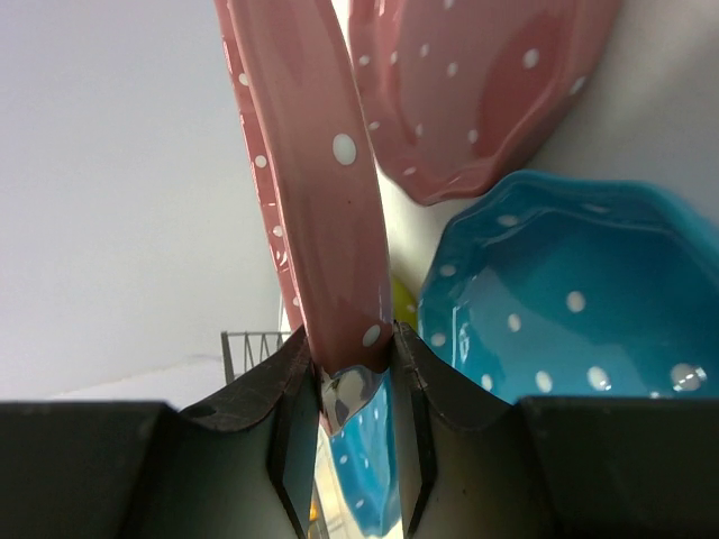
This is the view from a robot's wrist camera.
Looking at the spot at pixel <537, 367> and the spot at pixel <172, 120>, the camera sits closer to the spot at pixel <537, 367>.
Behind the spot at pixel <460, 97>, at a greater camera distance, sits the spot at pixel <116, 143>, by 11.2 in.
The distance from the spot at pixel <648, 285> to the spot at pixel <460, 97> is 4.6 in.
A string stretched from the spot at pixel <116, 143> to the spot at pixel <55, 286> would measure 10.9 in.
